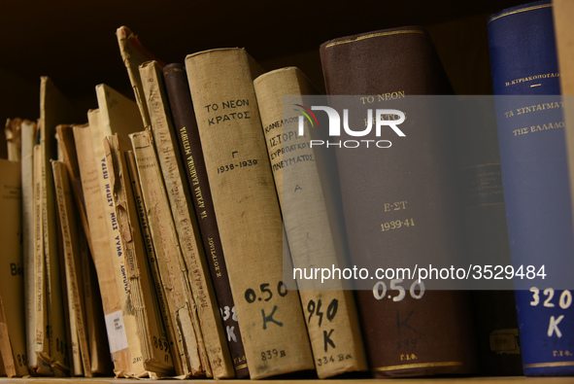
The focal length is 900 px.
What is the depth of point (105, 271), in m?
0.743
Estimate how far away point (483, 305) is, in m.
0.655
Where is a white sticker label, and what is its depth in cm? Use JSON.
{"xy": [116, 331], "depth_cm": 72.8}
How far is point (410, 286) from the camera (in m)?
0.613
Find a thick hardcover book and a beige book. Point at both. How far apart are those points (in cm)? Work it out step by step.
Thick hardcover book: pixel (402, 204), depth ≈ 61.9 cm
Beige book: pixel (247, 212), depth ≈ 64.6 cm
Gap across the image ≈ 10.8 cm
Depth gap = 64.6 - 61.9 = 2.7 cm
Total distance = √(gap across the image² + depth gap²) = √(10.8² + 2.7²) = 11.1 cm
